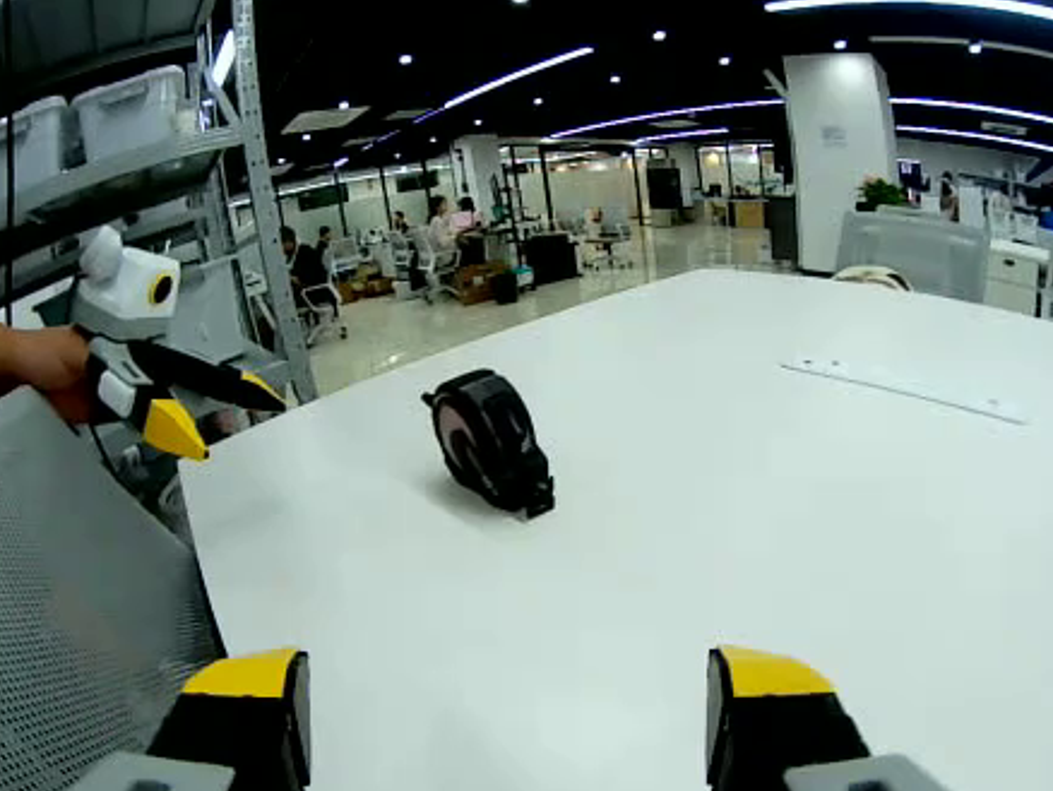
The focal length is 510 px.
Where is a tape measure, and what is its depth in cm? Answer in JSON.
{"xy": [491, 438], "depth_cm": 33.3}
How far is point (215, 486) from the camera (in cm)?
45.2
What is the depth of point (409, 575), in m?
0.299
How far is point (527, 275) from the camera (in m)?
4.864
